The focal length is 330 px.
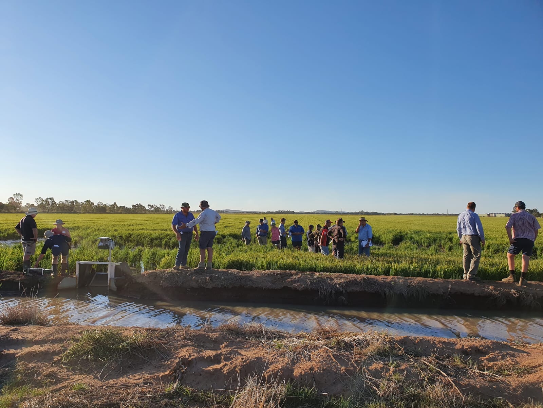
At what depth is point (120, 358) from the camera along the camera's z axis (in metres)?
3.70

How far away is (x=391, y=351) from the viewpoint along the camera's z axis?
12.9ft

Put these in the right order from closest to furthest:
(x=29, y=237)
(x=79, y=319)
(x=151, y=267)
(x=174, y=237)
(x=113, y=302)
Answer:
1. (x=79, y=319)
2. (x=113, y=302)
3. (x=29, y=237)
4. (x=151, y=267)
5. (x=174, y=237)

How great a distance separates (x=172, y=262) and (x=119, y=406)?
7349mm

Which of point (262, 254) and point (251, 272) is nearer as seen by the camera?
point (251, 272)

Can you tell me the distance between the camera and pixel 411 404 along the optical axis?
302 cm

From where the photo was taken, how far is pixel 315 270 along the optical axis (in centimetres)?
927

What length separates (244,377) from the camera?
11.1 feet

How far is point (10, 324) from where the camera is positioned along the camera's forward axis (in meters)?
5.18

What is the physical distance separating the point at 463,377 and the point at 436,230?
29270 millimetres

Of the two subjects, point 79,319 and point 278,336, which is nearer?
point 278,336

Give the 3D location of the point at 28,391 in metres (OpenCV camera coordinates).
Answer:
(-2.26, 1.74, 3.06)

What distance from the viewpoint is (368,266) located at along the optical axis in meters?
9.14

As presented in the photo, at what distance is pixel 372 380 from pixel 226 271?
5.66 meters

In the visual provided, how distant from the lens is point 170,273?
27.8 ft

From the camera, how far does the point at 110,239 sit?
866 centimetres

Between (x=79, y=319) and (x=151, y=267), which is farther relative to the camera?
(x=151, y=267)

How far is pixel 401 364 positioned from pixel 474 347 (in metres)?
1.35

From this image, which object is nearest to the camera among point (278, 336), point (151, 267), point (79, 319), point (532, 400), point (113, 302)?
point (532, 400)

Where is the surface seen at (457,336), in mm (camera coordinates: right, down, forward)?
(3253, 2300, 5746)

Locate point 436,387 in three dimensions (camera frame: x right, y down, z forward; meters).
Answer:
(1.58, 1.75, 3.15)

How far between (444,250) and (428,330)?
46.2 ft

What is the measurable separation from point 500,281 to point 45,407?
9507mm
